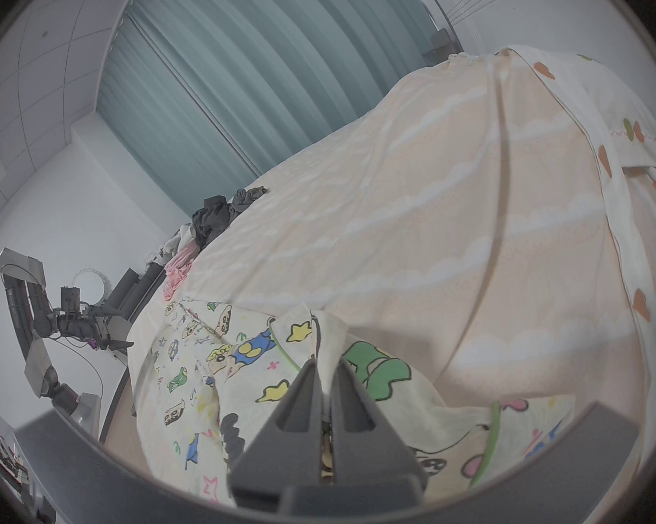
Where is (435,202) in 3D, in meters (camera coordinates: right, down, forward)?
(0.086, -0.047, 0.139)

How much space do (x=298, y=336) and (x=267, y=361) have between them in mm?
26

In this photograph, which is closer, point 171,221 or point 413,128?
point 413,128

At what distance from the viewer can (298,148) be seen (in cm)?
139.3

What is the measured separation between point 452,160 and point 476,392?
16.4 cm

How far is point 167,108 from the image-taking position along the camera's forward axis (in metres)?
1.19

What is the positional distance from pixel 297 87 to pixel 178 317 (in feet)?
4.87

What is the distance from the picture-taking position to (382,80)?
93.4cm

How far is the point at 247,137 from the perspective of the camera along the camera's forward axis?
1.39m

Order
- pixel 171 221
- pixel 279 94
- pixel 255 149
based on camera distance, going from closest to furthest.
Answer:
pixel 279 94, pixel 255 149, pixel 171 221

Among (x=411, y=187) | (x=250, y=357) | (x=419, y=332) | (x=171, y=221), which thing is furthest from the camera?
(x=171, y=221)

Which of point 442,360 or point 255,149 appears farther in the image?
point 255,149

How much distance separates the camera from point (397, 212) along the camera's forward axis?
6.50 inches

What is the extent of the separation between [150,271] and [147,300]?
380mm

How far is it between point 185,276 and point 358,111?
139.3 centimetres

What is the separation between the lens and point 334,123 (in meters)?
1.19

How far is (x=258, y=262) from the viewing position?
0.32 metres

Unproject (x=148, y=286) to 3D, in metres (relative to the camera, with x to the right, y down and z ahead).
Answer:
(-2.250, 0.327, 1.872)

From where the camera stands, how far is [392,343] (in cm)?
11.1

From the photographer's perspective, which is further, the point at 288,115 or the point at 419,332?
the point at 288,115

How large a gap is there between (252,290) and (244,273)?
7.1 cm

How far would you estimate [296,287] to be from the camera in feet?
0.70

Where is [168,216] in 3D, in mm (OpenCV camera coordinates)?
(-2246, -640, 2205)
